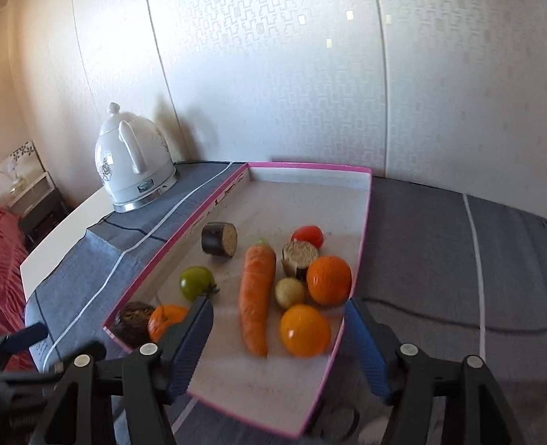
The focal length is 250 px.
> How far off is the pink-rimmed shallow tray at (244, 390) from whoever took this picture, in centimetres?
14.2 centimetres
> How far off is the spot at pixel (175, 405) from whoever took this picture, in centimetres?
13.5 centimetres
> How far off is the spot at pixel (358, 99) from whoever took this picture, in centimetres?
27.6 centimetres
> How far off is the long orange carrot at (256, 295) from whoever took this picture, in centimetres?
18.3 centimetres
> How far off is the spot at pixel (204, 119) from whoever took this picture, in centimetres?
41.7 centimetres
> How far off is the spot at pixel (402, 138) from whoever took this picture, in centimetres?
27.8 centimetres
